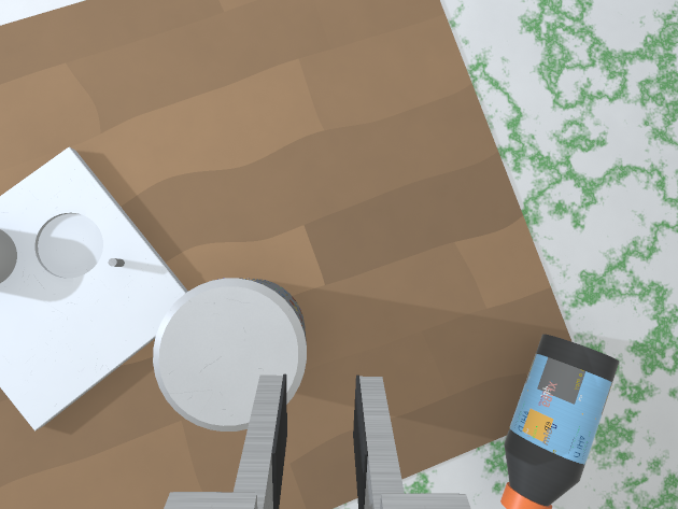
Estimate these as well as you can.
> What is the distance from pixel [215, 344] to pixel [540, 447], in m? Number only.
0.220
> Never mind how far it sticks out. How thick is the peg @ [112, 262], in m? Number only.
0.006
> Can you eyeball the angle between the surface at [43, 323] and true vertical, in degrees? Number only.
90
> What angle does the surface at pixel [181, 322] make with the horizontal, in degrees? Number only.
0
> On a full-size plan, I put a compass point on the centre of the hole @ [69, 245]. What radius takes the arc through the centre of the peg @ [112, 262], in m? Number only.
0.037
